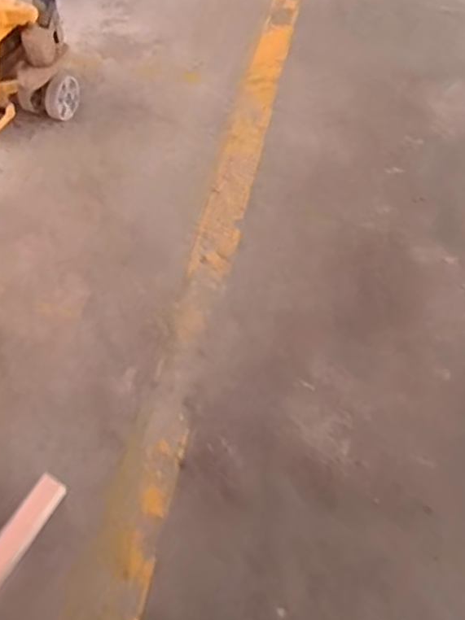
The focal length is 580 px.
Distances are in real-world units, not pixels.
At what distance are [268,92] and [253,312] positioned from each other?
4.079 ft

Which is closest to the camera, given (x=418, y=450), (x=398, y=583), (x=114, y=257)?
(x=398, y=583)

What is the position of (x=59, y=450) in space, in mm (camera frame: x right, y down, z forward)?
(-480, 389, 1640)

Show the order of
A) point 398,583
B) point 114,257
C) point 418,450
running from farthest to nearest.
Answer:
1. point 114,257
2. point 418,450
3. point 398,583

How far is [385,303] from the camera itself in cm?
199.8

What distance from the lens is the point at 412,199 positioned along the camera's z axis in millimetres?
2300

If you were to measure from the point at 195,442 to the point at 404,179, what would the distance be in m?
1.36

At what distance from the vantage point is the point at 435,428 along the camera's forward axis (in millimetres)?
1740

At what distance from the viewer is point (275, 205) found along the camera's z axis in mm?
2192

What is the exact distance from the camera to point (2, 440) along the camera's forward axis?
1.64 m

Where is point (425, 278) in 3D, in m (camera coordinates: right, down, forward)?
(0.696, -0.114, 2.072)

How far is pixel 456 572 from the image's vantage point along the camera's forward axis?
1507 millimetres

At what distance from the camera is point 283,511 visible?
1.54 meters

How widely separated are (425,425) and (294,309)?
1.787 feet

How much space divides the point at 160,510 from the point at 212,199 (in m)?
1.15

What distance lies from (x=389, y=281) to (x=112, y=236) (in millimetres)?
1012

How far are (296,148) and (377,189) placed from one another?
15.25 inches

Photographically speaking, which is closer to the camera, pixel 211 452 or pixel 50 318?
pixel 211 452

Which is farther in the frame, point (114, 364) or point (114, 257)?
point (114, 257)

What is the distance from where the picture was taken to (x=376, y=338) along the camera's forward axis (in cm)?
192.4

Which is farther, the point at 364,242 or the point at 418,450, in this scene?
the point at 364,242

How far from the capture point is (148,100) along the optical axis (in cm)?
255.2

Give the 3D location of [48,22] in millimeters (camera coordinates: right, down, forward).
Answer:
(-700, -1095, 2140)
